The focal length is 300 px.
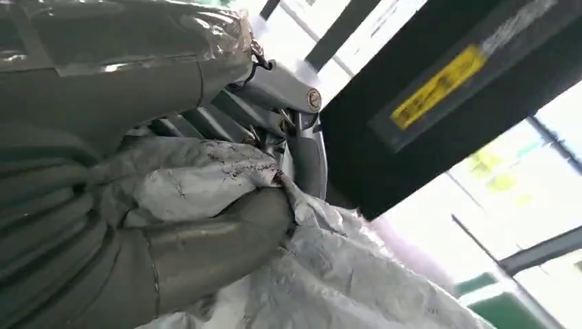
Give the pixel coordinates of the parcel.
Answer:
[200, 178]

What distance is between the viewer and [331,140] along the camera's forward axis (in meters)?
0.34

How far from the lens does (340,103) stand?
322 millimetres

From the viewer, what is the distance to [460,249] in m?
0.59
